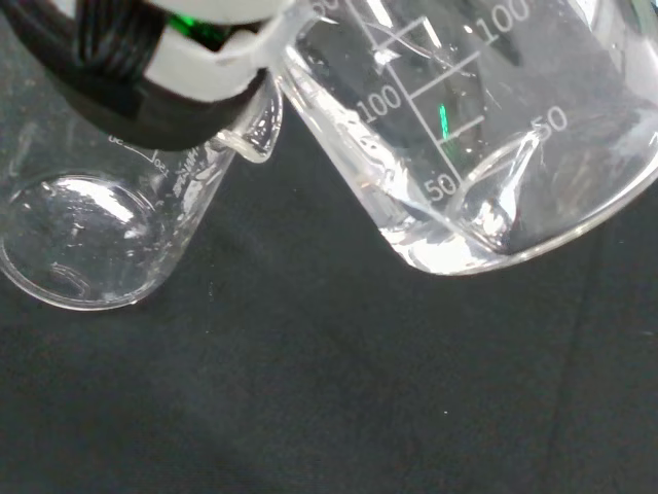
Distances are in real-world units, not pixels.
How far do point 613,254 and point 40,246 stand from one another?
319 millimetres

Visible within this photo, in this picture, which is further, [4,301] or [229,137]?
[4,301]

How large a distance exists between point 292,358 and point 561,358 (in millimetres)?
147

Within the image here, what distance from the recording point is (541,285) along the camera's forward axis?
0.335 metres

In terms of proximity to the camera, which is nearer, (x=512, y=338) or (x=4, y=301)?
(x=4, y=301)

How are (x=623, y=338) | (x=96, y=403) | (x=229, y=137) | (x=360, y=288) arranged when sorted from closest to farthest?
(x=229, y=137) < (x=96, y=403) < (x=360, y=288) < (x=623, y=338)

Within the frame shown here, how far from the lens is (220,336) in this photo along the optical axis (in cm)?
23.1

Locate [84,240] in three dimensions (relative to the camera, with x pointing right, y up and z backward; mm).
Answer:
(-87, 3, -224)

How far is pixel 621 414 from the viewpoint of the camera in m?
0.309

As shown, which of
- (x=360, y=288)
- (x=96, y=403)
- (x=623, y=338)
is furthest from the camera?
(x=623, y=338)

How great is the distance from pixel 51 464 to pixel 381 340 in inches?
5.23

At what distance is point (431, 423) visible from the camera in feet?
0.830

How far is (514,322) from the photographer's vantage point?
1.016 ft

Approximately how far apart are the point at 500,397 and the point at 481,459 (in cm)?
3.3

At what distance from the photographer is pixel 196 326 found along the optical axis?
22.8 cm

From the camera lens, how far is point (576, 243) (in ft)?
1.222

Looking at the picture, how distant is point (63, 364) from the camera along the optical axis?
0.654 ft

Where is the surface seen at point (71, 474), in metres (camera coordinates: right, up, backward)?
(-0.075, -0.066, -0.183)

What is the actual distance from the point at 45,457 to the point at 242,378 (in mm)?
67

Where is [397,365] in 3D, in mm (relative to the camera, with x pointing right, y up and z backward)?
(27, -49, -261)

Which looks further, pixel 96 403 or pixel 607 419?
pixel 607 419

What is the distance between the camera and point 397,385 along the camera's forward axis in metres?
0.255

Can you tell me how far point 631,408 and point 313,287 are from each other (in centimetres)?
17.7
